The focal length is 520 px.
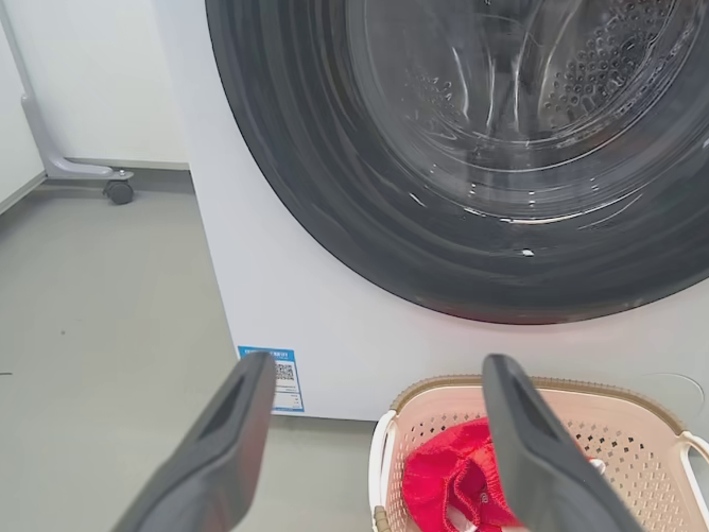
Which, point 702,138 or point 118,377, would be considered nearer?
point 702,138

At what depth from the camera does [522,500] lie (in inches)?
2.98

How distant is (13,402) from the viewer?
699mm

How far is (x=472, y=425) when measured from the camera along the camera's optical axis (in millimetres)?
470

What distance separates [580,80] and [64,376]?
0.736m

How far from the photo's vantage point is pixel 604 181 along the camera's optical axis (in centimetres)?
43.9

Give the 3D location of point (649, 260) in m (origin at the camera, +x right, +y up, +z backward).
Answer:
(0.238, 0.004, -0.407)

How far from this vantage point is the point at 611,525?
0.060 m

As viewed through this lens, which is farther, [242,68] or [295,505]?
[295,505]

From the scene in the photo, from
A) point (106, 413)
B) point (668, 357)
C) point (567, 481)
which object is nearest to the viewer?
point (567, 481)

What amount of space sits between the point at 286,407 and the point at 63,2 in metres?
0.920

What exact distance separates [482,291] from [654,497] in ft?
0.888

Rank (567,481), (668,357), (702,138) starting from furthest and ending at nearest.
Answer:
1. (668,357)
2. (702,138)
3. (567,481)

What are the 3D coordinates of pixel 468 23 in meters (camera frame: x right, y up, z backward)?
(0.089, 0.186, -0.414)

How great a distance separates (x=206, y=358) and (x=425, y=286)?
1.408ft

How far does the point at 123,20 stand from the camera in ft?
3.451

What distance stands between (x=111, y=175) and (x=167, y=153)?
15.8cm

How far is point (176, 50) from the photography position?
421 millimetres

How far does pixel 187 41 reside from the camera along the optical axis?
417mm

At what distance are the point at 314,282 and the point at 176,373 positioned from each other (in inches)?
13.16

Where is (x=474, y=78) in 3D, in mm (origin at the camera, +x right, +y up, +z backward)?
(98, 151, -432)

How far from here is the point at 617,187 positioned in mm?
429

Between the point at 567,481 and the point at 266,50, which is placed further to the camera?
the point at 266,50
